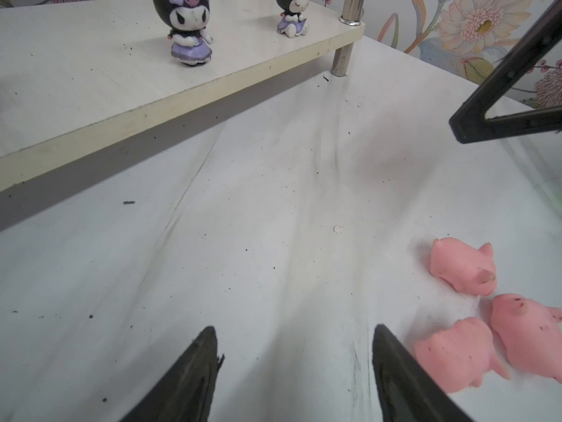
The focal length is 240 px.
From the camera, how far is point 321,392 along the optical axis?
13.2cm

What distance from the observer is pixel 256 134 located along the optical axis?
0.258 m

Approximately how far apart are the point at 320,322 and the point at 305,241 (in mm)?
56

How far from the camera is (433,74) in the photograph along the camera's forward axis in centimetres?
40.9

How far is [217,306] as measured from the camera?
0.154 metres

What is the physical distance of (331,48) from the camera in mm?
286

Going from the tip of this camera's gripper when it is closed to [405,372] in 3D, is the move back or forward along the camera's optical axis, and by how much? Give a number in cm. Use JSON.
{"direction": "back", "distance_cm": 2.7}

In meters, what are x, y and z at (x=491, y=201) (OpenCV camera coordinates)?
(0.219, -0.009, 0.231)

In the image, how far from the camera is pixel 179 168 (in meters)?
0.219

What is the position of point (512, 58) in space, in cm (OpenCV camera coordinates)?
(11.2, -6.9, 10.5)

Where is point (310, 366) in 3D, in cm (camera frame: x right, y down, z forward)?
(1.8, 8.4, 13.8)

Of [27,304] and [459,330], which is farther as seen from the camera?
[27,304]

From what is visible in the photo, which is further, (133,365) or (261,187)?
(261,187)

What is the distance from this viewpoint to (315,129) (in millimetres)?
276

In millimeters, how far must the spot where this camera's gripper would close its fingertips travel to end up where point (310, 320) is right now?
61

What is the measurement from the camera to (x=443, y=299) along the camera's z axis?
16.8cm

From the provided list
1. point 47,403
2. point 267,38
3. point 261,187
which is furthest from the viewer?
point 267,38

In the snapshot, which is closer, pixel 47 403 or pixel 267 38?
pixel 47 403

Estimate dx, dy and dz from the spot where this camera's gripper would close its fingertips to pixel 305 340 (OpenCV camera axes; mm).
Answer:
(10, 25, 51)

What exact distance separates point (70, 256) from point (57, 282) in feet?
0.053

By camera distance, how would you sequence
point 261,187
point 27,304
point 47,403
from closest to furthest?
point 47,403
point 27,304
point 261,187

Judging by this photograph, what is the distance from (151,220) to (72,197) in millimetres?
63

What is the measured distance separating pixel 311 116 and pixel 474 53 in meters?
0.427

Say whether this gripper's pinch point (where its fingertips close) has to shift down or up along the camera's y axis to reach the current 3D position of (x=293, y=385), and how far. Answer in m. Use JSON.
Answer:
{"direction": "down", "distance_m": 0.041}

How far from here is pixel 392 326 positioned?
154 millimetres

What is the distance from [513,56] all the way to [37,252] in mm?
292

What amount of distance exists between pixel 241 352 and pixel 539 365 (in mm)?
174
